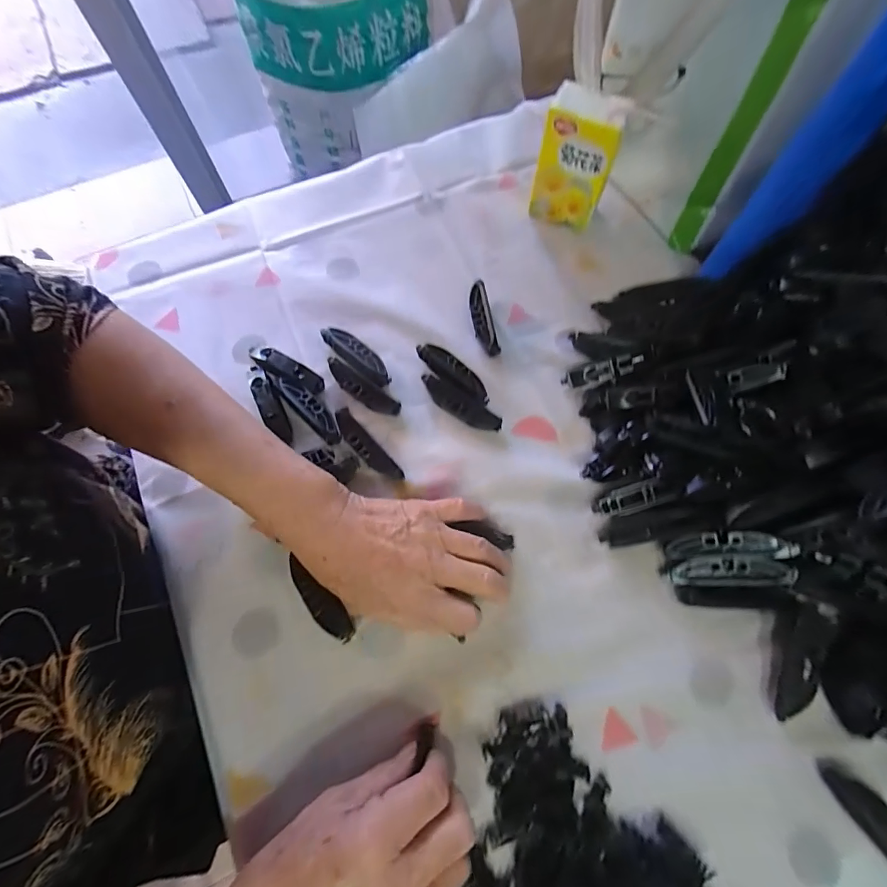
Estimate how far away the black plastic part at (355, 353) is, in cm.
39.8
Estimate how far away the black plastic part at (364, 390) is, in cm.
38.4
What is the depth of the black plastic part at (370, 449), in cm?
36.5
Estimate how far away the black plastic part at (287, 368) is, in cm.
39.3
